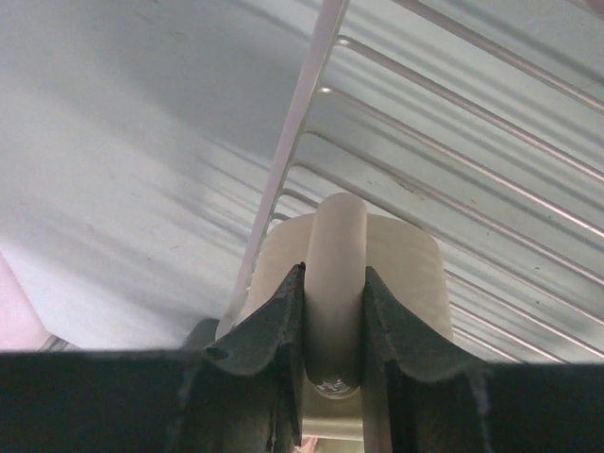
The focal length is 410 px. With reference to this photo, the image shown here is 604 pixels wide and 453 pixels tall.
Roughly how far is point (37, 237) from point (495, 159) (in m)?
0.544

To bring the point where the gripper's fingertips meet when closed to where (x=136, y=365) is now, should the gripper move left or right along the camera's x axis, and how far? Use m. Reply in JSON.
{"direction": "left", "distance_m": 0.026}

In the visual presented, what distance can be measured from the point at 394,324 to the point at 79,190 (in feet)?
1.313

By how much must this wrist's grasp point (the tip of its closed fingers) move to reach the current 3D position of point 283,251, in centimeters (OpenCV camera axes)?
(-1.9, -0.7, 1.8)

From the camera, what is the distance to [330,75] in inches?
8.59

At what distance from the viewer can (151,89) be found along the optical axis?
27.8cm

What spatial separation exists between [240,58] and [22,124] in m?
0.245

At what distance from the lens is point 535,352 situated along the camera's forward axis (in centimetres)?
31.3

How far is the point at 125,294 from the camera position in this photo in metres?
0.561

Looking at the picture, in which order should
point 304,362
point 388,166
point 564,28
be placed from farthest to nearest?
point 388,166 > point 564,28 > point 304,362

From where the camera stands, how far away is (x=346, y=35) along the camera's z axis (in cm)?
19.9

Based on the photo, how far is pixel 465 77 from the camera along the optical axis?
0.619 feet

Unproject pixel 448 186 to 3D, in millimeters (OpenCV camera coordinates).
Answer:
(88, -24, 236)

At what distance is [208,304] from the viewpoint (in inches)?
18.95

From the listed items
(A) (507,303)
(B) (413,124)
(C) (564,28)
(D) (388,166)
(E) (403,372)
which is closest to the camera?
(E) (403,372)

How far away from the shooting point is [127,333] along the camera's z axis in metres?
0.673

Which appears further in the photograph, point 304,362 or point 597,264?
point 597,264

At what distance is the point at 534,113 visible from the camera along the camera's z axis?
18.6 centimetres

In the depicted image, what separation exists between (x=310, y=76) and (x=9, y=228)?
0.505 meters

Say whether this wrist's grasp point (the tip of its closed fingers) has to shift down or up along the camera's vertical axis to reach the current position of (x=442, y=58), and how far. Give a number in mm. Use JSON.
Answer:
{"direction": "up", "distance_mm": 97}

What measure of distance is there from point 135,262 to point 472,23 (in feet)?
1.385

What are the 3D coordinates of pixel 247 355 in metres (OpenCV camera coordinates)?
(-0.009, 0.023, 0.073)

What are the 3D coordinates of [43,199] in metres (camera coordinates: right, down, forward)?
(-0.273, -0.029, 0.454)

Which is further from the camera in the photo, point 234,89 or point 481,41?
point 234,89

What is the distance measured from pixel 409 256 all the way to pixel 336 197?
0.046 metres

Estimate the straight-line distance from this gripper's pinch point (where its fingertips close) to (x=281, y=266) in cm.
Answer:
2.3

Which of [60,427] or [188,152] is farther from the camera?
[188,152]
